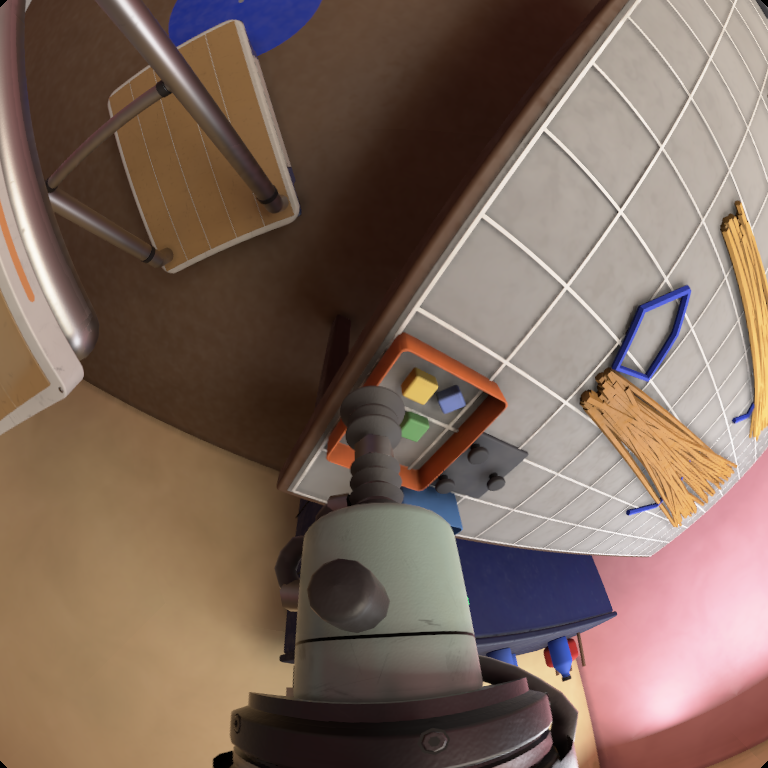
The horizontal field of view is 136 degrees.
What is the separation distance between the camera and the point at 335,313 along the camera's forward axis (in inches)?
45.24

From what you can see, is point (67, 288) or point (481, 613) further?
point (481, 613)

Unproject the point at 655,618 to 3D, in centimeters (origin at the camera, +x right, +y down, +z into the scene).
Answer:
(173.8, 150.1, 115.3)

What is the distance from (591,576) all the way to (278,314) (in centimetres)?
188.4

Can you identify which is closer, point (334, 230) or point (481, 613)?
point (481, 613)

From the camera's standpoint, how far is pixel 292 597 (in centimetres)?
6.7

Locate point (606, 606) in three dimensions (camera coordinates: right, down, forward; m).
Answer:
(1.091, 1.091, 1.058)

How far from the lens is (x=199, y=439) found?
4.845ft

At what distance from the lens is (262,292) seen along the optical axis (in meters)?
1.081

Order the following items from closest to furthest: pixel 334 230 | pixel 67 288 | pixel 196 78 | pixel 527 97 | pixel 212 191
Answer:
pixel 67 288, pixel 527 97, pixel 196 78, pixel 212 191, pixel 334 230

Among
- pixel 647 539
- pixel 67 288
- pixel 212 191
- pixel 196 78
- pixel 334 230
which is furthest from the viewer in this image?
pixel 647 539

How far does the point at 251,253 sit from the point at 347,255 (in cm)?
33.7

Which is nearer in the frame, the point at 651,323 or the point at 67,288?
the point at 67,288

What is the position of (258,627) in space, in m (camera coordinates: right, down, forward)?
(-0.494, 0.958, 0.958)

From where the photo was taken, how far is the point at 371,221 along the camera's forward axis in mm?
966

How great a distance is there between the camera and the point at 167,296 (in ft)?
3.430

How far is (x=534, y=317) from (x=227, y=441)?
152.5cm

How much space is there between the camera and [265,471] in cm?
158.0

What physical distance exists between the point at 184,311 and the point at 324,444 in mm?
978

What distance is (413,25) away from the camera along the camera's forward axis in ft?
1.837

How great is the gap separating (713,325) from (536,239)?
0.498 meters

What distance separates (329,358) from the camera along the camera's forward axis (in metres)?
0.889

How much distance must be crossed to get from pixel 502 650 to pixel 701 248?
1.244 m
